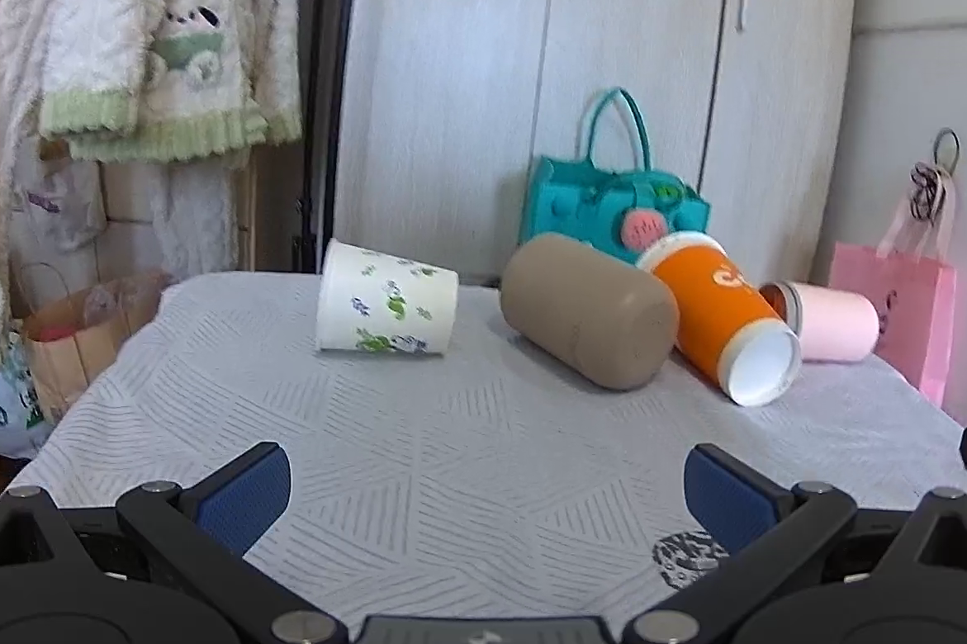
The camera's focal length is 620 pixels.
(1) If this image were projected onto a thin translucent screen, which side of the white leaf-print paper cup at pixel (379, 304) would the orange cup at pixel (737, 341) seem to be on, left or right, to someone standing behind the screen?
Solution: Left.
(2) Is the pink bag at pixel (911, 289) closer to the image's left edge than to its right edge?
Solution: No.
(3) In a 1x2 grid whose cells are indexed by decreasing x, which cell contains the pink bag at pixel (911, 289), column 1 or column 0?
Solution: Column 0.
